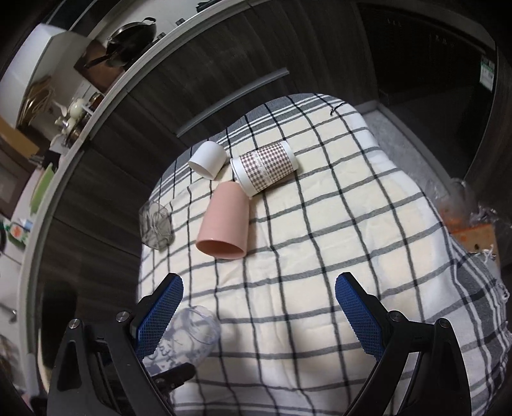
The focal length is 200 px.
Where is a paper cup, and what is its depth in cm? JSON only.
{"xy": [260, 168], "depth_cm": 28.5}
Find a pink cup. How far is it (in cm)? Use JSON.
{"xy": [224, 226], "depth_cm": 25.6}
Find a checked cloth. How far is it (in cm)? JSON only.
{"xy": [288, 353], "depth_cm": 20.4}
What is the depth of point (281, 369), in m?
0.20
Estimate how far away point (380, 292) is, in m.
0.19
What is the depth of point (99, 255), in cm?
61.7
